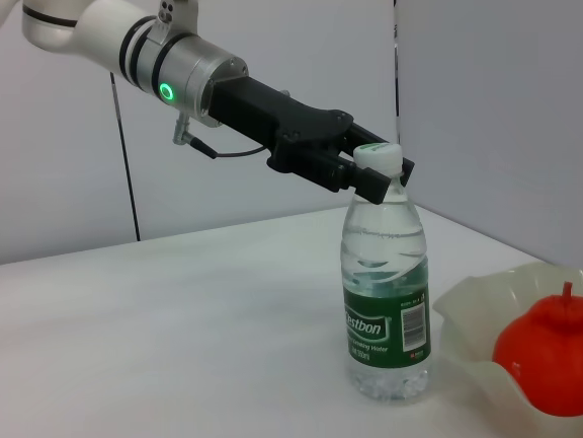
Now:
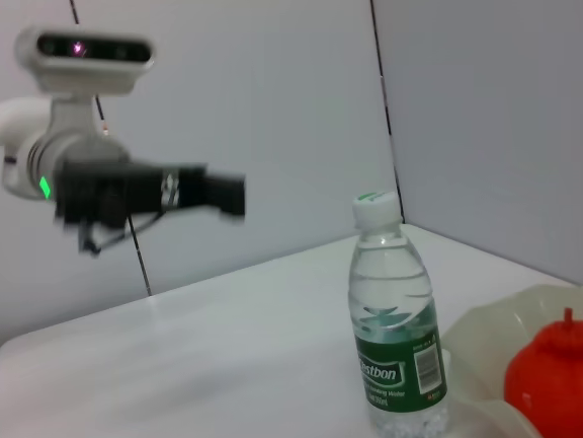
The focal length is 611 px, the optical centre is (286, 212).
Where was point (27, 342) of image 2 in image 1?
[11, 271]
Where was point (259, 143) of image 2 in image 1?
hidden
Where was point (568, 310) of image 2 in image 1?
[568, 285]
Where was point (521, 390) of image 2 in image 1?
[511, 359]
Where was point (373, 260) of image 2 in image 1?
[371, 213]
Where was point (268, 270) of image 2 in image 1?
[263, 228]
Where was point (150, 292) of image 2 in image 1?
[139, 238]
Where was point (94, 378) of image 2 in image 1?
[75, 311]
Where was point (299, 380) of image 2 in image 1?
[281, 333]
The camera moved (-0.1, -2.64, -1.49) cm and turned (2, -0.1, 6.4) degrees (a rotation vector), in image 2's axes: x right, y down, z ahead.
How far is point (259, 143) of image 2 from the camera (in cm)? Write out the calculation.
Match in image 1: hidden, so can't triangulate
Depth ~ 86.4 cm
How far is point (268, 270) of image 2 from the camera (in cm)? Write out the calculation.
Match in image 1: (263, 228)
Lens distortion: small
With the camera's turn undone = (263, 228) rotated by (-2, 0.1, -6.4) degrees = (267, 252)
Disparity in y = 252 - 270 = -18 px
Pixels from centre = 252 - 212 = 40 px
Depth = (focal length * move down - pixels from centre * move ahead) / disparity = (611 * (-2.64) - 40 * (-1.49)) / (-18) = (-1613.04 - (-59.6)) / (-18) = -1553.44 / (-18) = 86.3 cm
